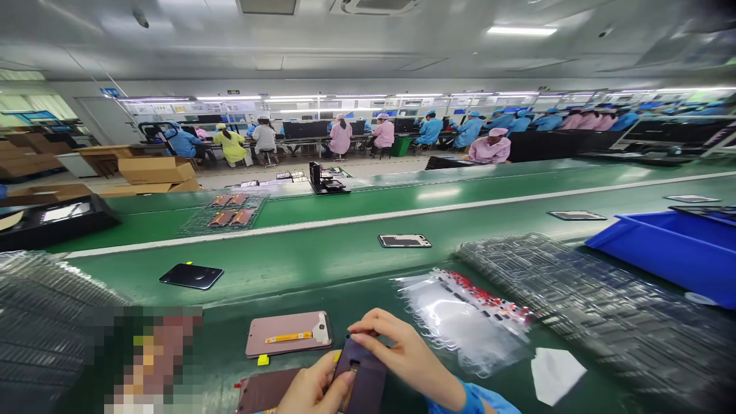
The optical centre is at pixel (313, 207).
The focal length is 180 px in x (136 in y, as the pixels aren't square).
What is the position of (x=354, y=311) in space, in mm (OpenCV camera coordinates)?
(90, 306, 402)

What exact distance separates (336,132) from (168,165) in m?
3.255

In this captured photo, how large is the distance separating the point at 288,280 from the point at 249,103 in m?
4.480

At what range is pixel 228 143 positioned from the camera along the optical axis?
3.714 metres

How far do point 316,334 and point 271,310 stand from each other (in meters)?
0.117

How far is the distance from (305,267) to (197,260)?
0.346 m

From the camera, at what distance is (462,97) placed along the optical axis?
14.413ft

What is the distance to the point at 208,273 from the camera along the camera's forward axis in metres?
0.523

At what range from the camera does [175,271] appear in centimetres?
53.8

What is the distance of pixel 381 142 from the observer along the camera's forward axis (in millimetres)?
4495

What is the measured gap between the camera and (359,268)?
1.719ft

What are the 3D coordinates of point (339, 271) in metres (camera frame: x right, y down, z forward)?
(0.073, 0.239, 0.515)

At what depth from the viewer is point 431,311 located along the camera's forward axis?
0.393 meters

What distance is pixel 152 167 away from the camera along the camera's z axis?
1.847m

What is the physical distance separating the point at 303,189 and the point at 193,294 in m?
0.836

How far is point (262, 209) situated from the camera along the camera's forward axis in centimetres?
86.6

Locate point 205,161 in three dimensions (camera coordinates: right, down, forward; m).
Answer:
(-2.840, -1.627, 4.764)

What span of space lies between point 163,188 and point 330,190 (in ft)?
5.807
